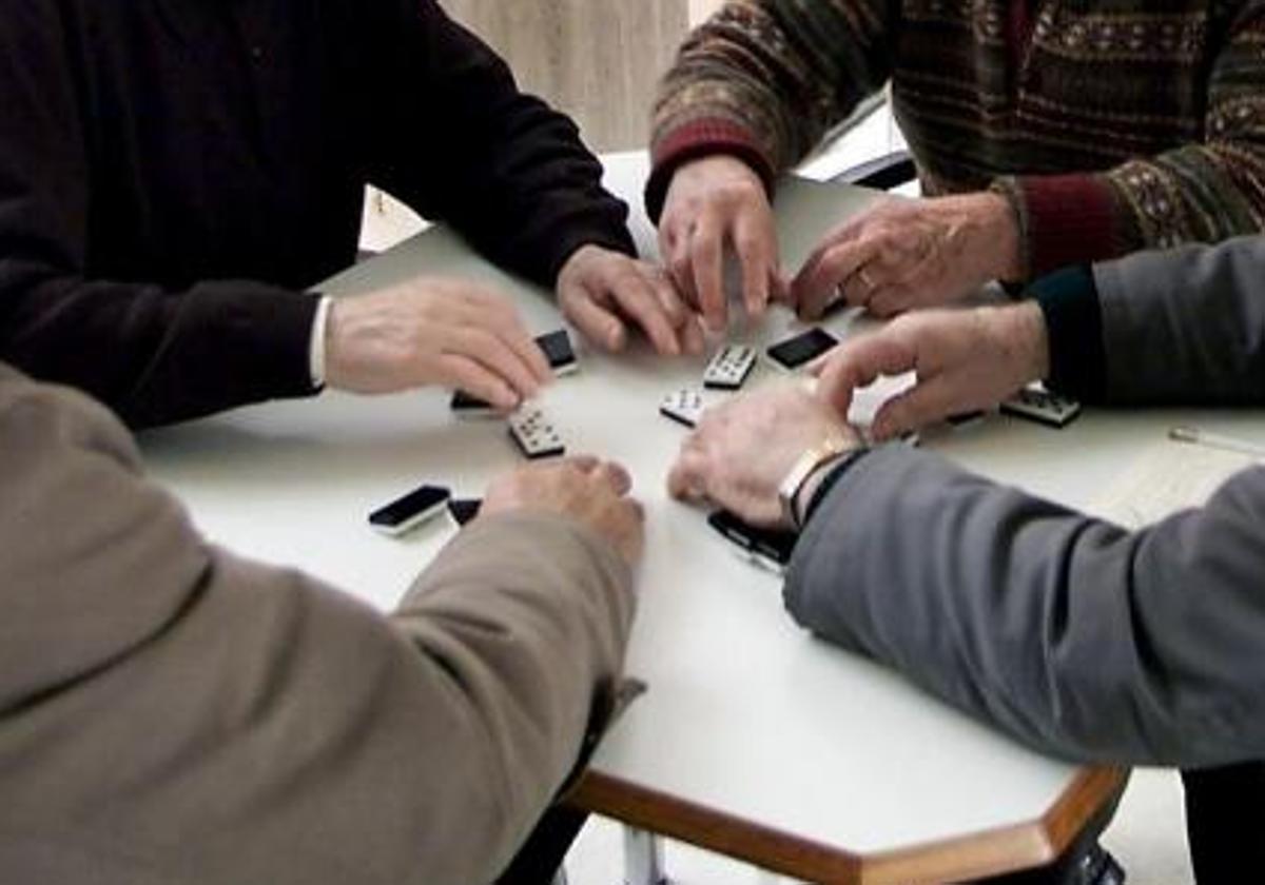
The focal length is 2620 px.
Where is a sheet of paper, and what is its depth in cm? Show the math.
Location: (1168, 482)
Endpoints: (1090, 512), (1250, 455)
Apparent size = √((1250 - 1090)² + (512 - 455)²) = 170 px
Actual size ≈ 11.3 cm
Distance = focal length × actual size / apparent size = 2620 × 11.3 / 170 = 174.2 cm
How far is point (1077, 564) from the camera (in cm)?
151.8
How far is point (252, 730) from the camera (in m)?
1.320
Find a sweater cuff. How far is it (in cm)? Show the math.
Location: (1073, 333)
Endpoints: (1064, 268), (1083, 399)
Apparent size = √((1083 - 1064)² + (399 - 268)²) = 132 px
Actual size ≈ 9.3 cm
Distance = focal length × actual size / apparent size = 2620 × 9.3 / 132 = 184.6 cm
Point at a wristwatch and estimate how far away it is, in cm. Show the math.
Location: (805, 472)
Endpoints: (782, 517), (835, 436)
Apparent size = √((835 - 782)² + (517 - 436)²) = 97 px
Actual size ≈ 6.2 cm
Distance = focal length × actual size / apparent size = 2620 × 6.2 / 97 = 167.5 cm
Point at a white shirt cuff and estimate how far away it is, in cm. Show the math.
Location: (317, 342)
Endpoints: (314, 386), (323, 295)
Apparent size = √((323 - 314)² + (386 - 295)²) = 91 px
Actual size ≈ 6.5 cm
Distance = focal length × actual size / apparent size = 2620 × 6.5 / 91 = 187.1 cm
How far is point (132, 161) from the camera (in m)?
2.017
